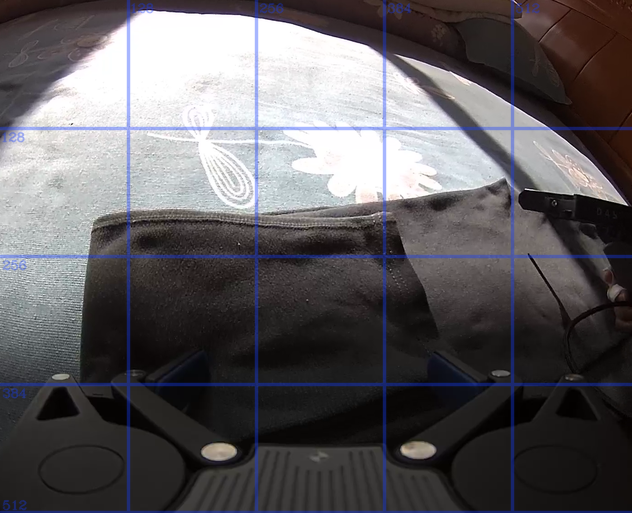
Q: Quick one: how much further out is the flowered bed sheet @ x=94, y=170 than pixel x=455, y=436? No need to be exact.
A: 14cm.
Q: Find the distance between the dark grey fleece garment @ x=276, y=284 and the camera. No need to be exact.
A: 17cm.
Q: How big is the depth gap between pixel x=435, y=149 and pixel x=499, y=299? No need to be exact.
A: 15cm.
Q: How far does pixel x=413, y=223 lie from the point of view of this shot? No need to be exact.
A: 24cm.
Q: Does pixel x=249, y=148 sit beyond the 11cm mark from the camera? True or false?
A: True.
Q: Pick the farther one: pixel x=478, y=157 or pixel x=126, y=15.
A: Pixel x=126, y=15.
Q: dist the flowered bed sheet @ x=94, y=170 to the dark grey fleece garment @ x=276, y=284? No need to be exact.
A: 16cm.
